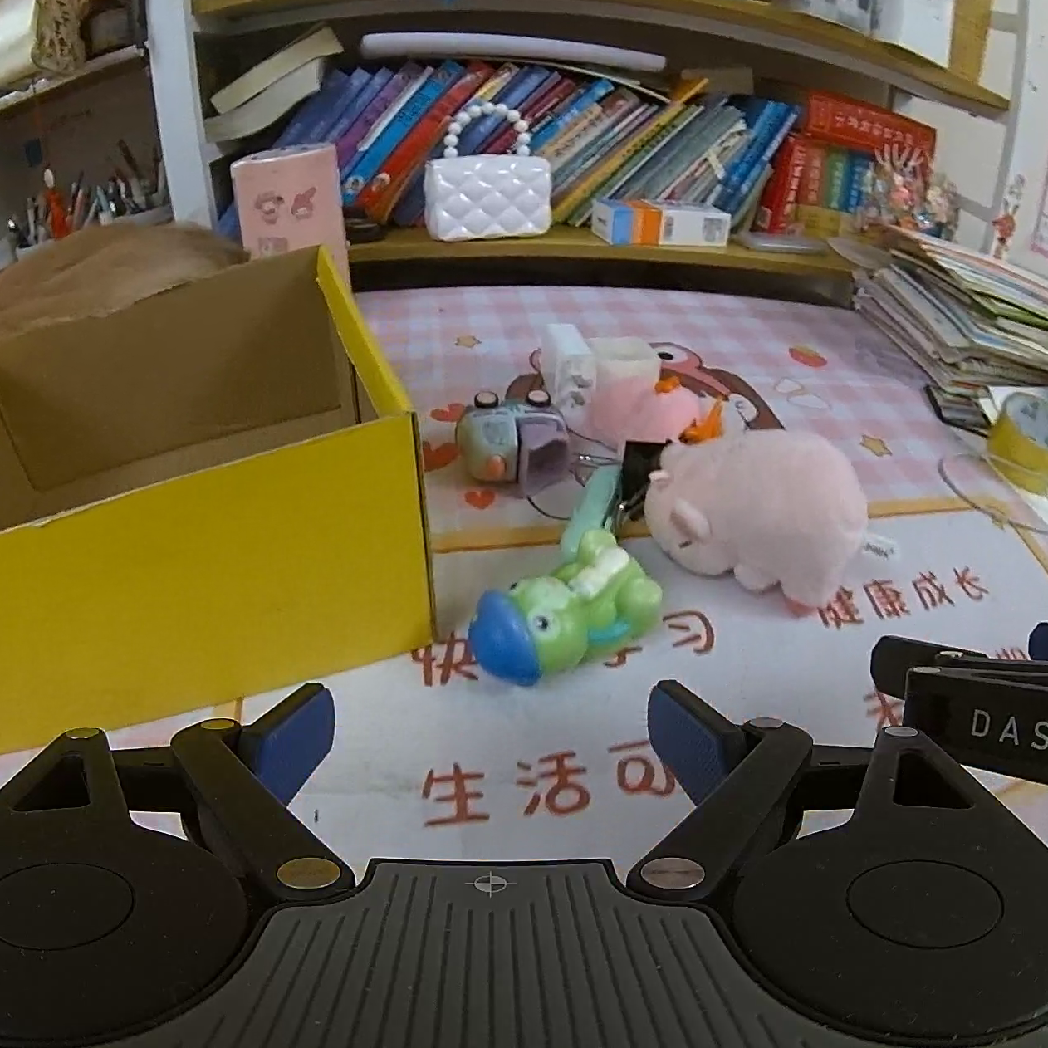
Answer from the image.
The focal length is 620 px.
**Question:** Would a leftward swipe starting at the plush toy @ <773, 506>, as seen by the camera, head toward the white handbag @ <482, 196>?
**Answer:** yes

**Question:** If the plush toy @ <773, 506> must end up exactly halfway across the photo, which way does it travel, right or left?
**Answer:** left

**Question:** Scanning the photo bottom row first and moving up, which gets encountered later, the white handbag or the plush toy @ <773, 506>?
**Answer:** the white handbag

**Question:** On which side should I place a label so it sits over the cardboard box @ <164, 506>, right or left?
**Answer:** left

